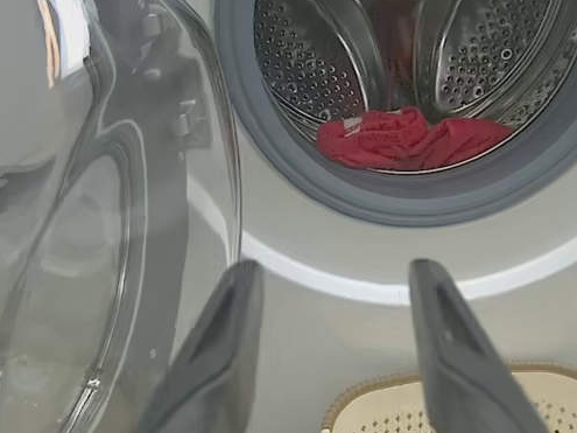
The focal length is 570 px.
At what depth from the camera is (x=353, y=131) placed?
20.42 inches

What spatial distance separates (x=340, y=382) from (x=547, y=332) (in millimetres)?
199

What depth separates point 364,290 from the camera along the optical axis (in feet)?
1.706

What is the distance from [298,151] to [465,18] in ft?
1.172

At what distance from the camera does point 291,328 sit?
1.766 ft

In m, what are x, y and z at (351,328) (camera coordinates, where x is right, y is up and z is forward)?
(0.057, -0.101, 0.534)

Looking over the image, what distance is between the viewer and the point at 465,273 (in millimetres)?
512

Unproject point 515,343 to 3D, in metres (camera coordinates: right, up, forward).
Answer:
(0.210, -0.117, 0.533)

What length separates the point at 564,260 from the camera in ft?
1.591

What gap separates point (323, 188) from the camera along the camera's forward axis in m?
0.484

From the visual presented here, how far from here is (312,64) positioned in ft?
2.427

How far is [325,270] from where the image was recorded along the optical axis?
0.520 metres

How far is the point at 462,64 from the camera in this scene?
708 mm

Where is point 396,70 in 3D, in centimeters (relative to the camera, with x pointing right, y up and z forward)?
(14.2, 19.3, 74.0)
